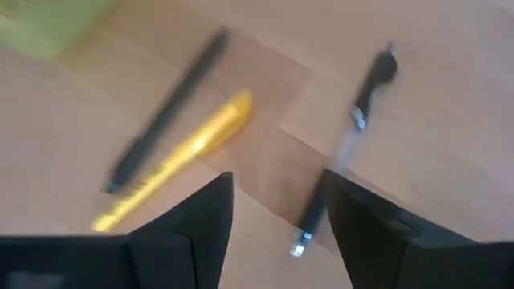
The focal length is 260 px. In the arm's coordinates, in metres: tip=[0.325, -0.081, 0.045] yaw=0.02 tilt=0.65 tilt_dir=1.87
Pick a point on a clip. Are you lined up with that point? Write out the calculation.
Clip: at (359, 119)
Going straight down, the gripper lands at: (292, 197)
Error right in the image ≈ 0.045 m
Error up in the image ≈ 0.049 m
Image right, in the arm's axes = (cos(yaw), sin(yaw)) = (cos(0.02), sin(0.02)) = (1.000, 0.020)
Image up, in the arm's axes = (-sin(yaw), cos(yaw)) = (-0.020, 1.000)
Move = error right · image right + error up · image up = 0.045 · (1.000, 0.020) + 0.049 · (-0.020, 1.000) = (0.044, 0.050) m
Goal = tip + move = (0.325, -0.081) + (0.044, 0.050) = (0.369, -0.031) m
Distance to move = √(0.044² + 0.050²) = 0.067 m
Lined up (within 0.02 m)? 0.067 ≥ 0.02, so no
